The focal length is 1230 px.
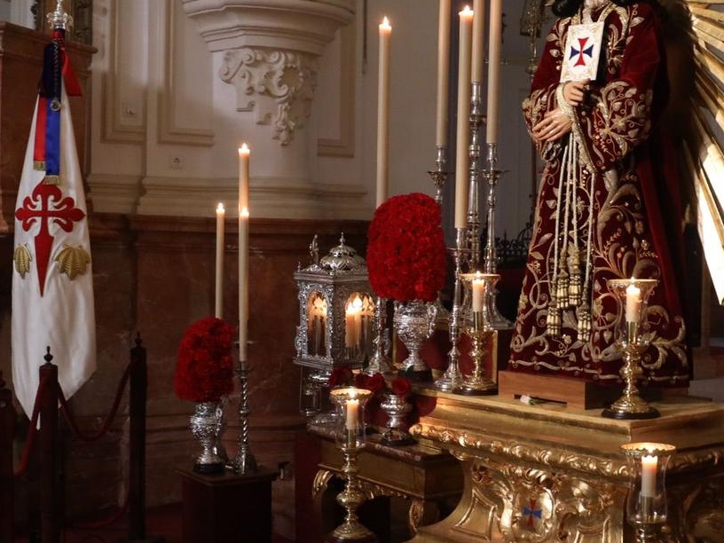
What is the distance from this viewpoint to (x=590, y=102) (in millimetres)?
3523

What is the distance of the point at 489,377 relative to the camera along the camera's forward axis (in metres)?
4.07

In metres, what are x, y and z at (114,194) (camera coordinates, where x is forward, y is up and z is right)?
(6.56, 0.40, -1.28)

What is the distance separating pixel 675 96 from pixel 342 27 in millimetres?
3532

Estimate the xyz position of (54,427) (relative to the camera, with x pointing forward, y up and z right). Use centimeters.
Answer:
(500, -62, -121)

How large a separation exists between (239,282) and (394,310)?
0.69 m

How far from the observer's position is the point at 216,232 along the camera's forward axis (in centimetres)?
654

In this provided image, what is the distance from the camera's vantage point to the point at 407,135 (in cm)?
733

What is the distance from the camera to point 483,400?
3.68 metres

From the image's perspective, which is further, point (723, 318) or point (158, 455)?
point (723, 318)

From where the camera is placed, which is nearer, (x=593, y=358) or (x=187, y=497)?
(x=593, y=358)

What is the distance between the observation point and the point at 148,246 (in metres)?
6.54

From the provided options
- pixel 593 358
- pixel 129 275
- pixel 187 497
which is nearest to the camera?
pixel 593 358

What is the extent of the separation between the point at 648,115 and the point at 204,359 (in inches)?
97.8

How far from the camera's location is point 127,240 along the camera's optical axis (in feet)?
21.3

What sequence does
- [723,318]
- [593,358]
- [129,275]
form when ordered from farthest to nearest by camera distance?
[723,318], [129,275], [593,358]

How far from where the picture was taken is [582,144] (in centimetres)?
358

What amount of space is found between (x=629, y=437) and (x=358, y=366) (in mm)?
2349

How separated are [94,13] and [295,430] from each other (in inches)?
94.3

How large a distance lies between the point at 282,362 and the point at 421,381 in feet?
7.06

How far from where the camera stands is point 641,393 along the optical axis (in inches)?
137

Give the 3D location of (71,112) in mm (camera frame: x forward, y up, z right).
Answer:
(6072, 763, -1383)

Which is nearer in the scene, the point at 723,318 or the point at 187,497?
the point at 187,497
